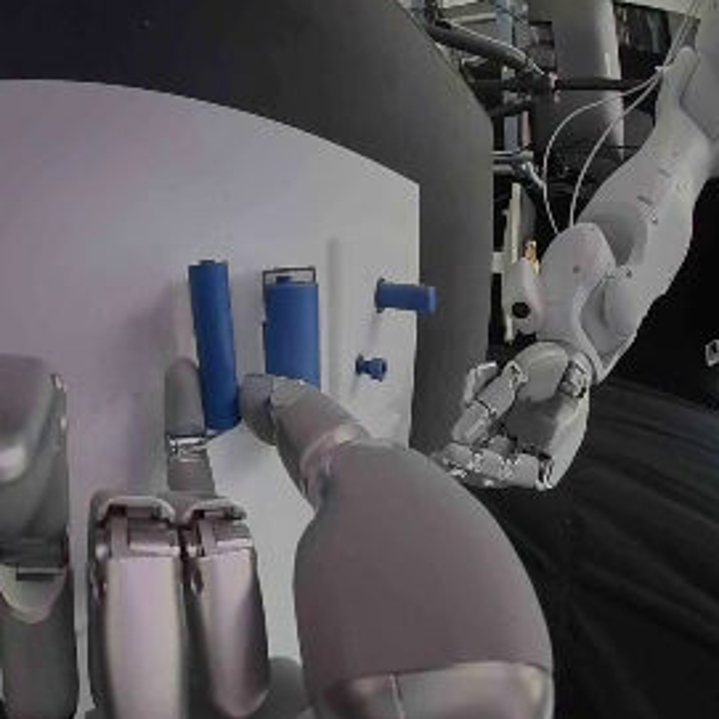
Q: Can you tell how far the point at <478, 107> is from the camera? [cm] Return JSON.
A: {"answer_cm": 57.3}
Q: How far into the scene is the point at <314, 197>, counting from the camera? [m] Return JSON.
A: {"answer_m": 0.209}
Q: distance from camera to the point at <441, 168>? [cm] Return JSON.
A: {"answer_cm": 41.8}
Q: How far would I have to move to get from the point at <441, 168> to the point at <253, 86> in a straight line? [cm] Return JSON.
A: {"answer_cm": 30.2}
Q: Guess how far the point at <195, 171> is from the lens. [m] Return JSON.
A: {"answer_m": 0.138}
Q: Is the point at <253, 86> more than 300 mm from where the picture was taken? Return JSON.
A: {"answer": false}
